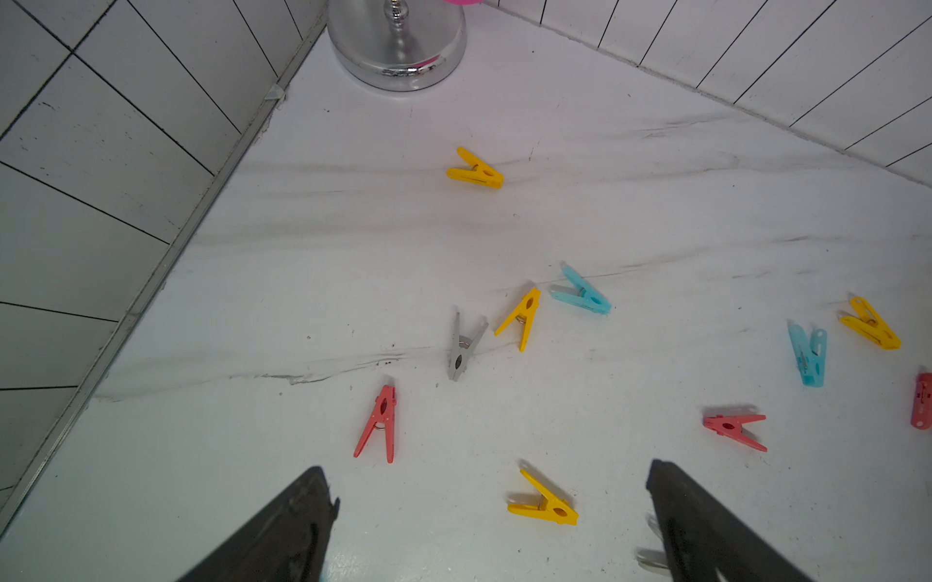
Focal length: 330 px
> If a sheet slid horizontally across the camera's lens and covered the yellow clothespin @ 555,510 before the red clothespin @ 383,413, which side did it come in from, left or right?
right
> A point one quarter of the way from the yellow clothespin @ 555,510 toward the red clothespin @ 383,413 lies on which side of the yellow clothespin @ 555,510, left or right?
left
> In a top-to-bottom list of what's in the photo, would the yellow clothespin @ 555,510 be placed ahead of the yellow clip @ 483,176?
no
